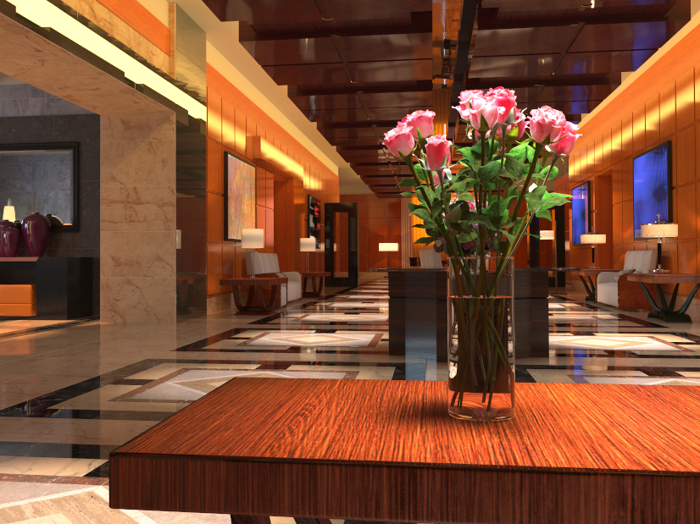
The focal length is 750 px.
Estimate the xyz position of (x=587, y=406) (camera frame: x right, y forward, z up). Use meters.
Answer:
(0.45, 1.47, -0.28)

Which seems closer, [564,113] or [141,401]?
[141,401]

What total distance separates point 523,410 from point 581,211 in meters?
17.5

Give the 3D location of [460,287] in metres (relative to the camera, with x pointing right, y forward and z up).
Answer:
(0.19, 1.33, -0.04)

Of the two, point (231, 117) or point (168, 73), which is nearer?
point (168, 73)

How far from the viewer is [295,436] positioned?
1213mm

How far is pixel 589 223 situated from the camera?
17.3 metres

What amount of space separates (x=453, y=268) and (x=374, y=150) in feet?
51.9

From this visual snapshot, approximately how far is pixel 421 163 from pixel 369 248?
32.4 metres

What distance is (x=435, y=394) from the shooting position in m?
1.59

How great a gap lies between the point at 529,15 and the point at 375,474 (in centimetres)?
768

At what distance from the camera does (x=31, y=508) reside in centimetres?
246

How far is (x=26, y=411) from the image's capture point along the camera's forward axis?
13.2 ft

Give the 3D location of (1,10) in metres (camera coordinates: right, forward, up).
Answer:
(-2.69, 5.66, 1.94)

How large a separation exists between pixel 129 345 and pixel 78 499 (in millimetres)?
4715

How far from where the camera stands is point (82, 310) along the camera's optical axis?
1055cm

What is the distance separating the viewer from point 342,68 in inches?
380

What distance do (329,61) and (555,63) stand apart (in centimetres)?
290

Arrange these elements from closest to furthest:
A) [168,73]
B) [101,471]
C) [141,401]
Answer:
[101,471], [141,401], [168,73]

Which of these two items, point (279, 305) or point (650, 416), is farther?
point (279, 305)

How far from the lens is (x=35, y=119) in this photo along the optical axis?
36.0ft

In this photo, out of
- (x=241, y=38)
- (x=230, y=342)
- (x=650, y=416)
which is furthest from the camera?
(x=241, y=38)

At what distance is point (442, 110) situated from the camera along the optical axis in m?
17.0
